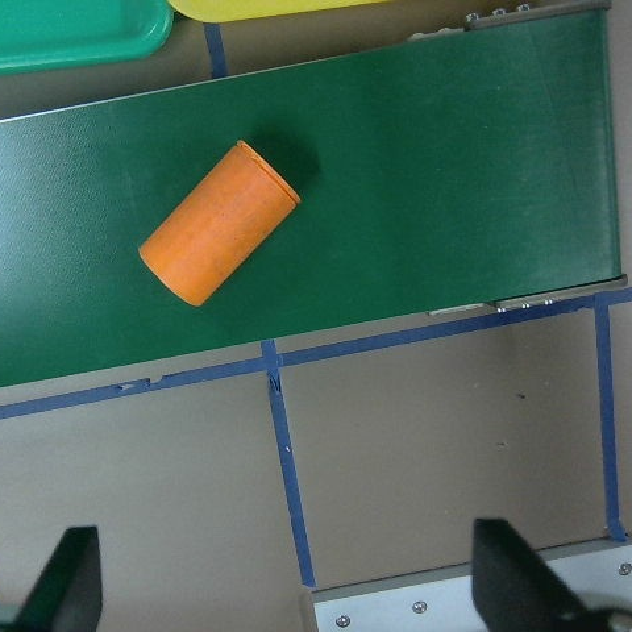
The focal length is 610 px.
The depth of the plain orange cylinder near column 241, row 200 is 32 cm.
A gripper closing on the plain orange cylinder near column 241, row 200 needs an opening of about 5 cm.
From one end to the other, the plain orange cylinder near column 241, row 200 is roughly 8 cm.
